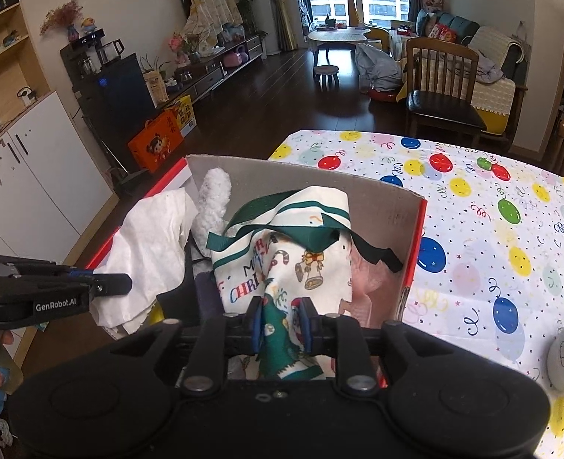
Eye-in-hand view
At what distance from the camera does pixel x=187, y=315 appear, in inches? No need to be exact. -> 8 inches
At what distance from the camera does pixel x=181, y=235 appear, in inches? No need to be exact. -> 10 inches
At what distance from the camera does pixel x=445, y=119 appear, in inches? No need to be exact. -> 43 inches
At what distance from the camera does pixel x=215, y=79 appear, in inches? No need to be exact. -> 104 inches
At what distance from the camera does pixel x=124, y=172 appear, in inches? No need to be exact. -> 71 inches
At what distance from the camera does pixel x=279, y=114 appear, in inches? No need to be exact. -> 87 inches
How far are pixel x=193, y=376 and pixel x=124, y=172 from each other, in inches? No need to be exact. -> 84 inches
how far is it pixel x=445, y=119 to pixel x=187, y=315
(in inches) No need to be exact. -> 54 inches
